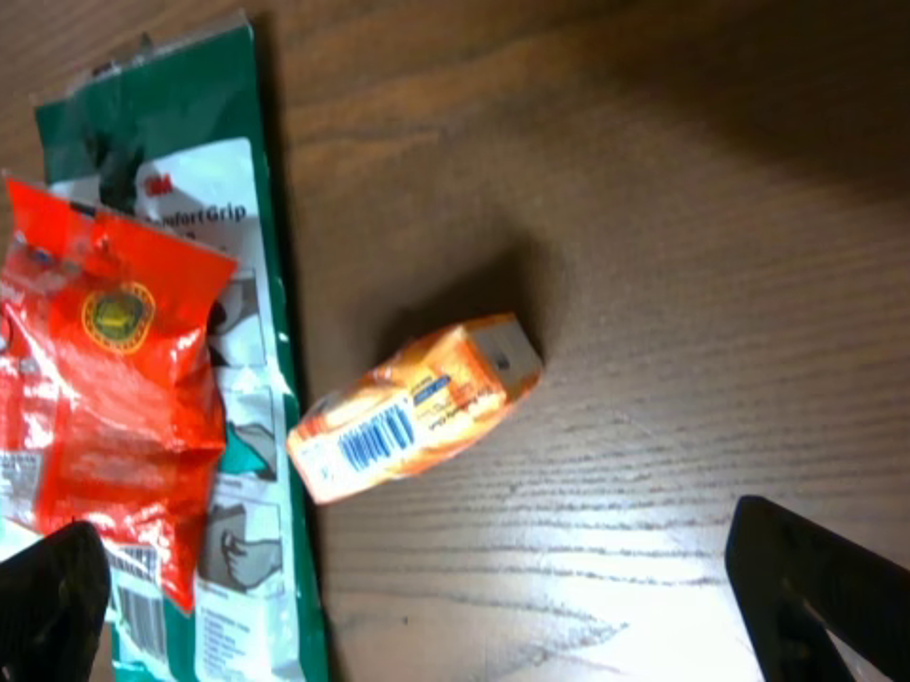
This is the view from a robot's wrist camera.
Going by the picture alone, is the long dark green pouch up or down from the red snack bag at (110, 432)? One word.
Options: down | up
up
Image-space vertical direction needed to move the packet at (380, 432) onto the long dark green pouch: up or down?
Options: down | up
up
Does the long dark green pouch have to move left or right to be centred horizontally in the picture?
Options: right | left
right
